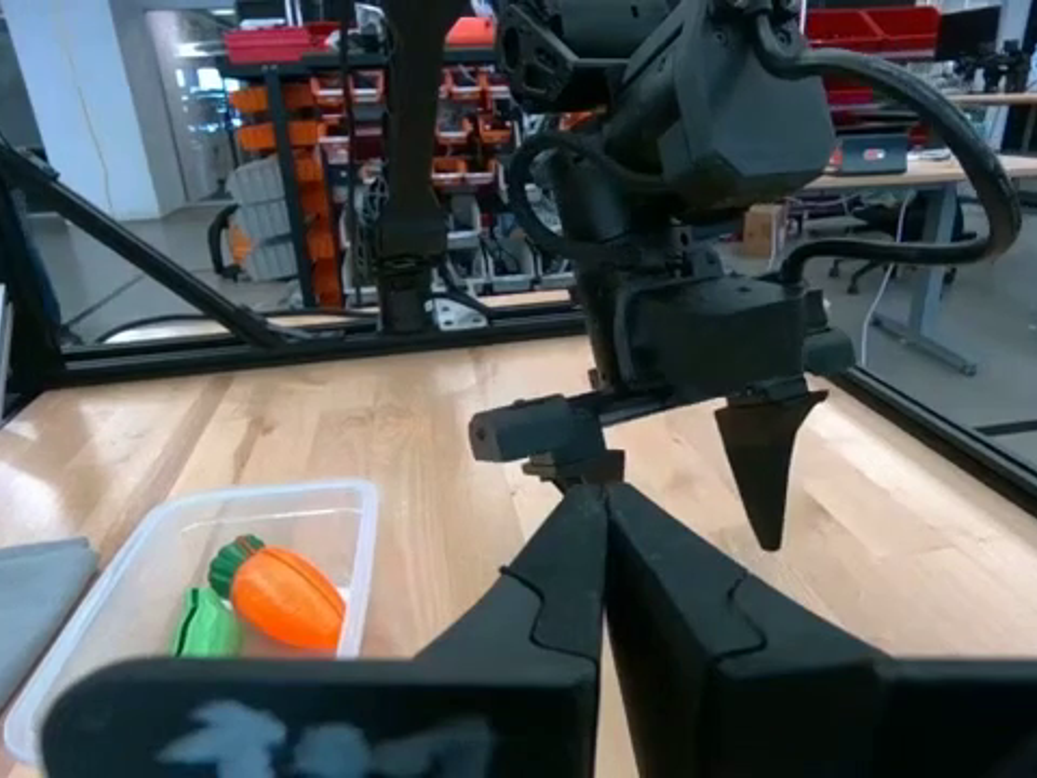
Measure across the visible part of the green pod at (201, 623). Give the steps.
Real size: about 2.6 cm
Edge pixels: (180, 623), (238, 623)
Size in the image = 238 - 180 = 58 px
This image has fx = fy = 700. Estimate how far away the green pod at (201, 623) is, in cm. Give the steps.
Depth = focal length * real size / size in the image = 700 * 2.6 / 58 = 31.4 cm
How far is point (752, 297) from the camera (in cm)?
27.4
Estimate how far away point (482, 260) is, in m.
2.474
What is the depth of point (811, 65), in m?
0.225
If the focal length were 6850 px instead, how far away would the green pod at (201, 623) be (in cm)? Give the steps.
Depth = focal length * real size / size in the image = 6850 * 2.6 / 58 = 307.1 cm
